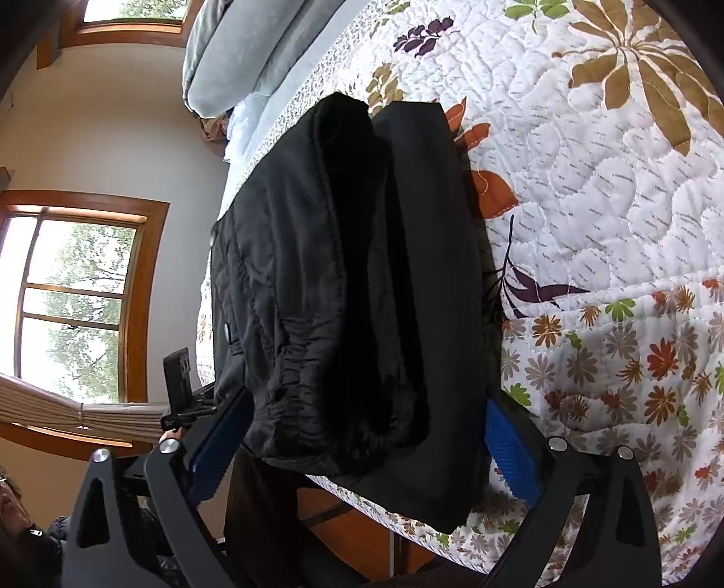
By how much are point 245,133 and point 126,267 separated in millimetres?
1204

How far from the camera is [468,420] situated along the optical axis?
0.316 ft

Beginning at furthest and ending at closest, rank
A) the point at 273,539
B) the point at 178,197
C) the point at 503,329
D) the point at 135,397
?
the point at 178,197, the point at 135,397, the point at 273,539, the point at 503,329

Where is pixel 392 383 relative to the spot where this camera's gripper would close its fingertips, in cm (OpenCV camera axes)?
(1.1, -0.7, -2.0)

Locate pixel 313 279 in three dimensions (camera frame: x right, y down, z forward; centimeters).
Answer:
(-1.9, -1.2, 10.5)

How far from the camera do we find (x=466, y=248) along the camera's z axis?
0.336 ft

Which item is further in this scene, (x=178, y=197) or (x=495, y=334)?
(x=178, y=197)

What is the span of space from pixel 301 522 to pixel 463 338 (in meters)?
0.52

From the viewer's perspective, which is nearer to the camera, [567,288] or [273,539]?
[567,288]

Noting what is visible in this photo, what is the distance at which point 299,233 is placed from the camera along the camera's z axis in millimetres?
106

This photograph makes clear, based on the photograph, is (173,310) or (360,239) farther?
(173,310)

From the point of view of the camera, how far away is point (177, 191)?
1463 mm

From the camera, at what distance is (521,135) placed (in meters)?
0.10

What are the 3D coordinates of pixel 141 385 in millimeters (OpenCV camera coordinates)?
(-1267, 432, 1167)

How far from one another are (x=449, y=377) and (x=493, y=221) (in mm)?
72

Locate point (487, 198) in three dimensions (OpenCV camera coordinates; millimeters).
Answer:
(59, -53, 115)

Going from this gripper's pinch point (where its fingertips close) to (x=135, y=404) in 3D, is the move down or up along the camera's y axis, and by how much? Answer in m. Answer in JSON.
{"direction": "down", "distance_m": 0.448}

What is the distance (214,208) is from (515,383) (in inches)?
78.99

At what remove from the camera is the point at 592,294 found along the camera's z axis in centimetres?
7.6

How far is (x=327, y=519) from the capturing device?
1.775 feet

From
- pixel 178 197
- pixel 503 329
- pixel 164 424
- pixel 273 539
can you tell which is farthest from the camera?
pixel 178 197

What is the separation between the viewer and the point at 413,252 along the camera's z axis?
0.11 meters

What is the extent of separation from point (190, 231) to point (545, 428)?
193.7 centimetres

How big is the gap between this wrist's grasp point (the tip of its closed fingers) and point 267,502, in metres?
0.42

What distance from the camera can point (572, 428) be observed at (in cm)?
7.6

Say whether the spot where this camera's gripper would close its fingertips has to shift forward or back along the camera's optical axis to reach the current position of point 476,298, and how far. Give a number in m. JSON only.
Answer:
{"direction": "back", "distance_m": 0.029}

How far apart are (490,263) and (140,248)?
1905 millimetres
